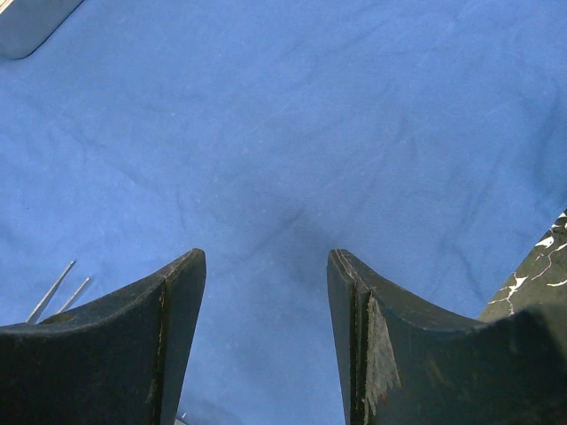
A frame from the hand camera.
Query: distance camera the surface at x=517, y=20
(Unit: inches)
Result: That's 9.8 inches.
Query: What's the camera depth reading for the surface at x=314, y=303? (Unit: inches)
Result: 10.0 inches.
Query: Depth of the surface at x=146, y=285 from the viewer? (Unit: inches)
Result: Maybe 3.8 inches.
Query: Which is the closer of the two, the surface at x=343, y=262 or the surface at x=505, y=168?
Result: The surface at x=343, y=262 is the nearer one.
